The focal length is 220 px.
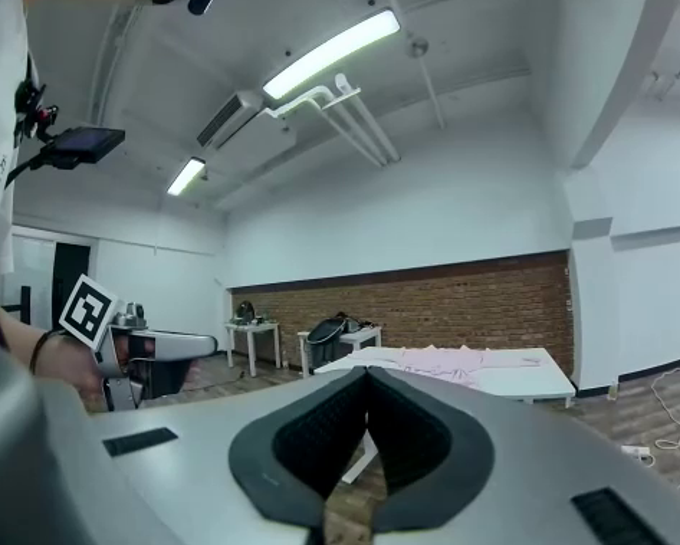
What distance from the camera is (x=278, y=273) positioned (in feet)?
11.545

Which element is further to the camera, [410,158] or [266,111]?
[410,158]

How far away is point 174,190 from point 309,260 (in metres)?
2.489

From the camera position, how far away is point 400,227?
237.5 centimetres

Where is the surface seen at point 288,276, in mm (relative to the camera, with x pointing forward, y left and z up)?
(3377, 811, -70)

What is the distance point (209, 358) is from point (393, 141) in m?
4.889

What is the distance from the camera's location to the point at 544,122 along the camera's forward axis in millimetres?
1354

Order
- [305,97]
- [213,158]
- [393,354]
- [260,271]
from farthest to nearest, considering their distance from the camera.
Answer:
[260,271], [213,158], [305,97], [393,354]

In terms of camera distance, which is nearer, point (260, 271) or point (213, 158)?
point (213, 158)

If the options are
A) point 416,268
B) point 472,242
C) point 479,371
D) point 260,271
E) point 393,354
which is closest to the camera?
point 479,371

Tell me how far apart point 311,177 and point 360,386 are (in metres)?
3.522

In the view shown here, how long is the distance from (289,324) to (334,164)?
101.10 inches

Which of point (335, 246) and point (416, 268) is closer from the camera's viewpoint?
point (416, 268)

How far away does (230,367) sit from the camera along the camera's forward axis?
11.278ft

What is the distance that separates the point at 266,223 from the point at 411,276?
8.906ft

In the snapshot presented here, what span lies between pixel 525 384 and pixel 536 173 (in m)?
2.124

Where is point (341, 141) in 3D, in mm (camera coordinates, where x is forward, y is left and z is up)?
(2554, 10, 1698)

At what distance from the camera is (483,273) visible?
194.7 cm

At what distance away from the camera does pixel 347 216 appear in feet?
9.180

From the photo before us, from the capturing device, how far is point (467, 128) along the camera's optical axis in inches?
76.64

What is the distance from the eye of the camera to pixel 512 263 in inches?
70.18

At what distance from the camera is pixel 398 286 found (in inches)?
97.53

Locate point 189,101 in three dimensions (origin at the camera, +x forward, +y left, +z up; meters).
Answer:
(1.880, 1.814, 1.946)
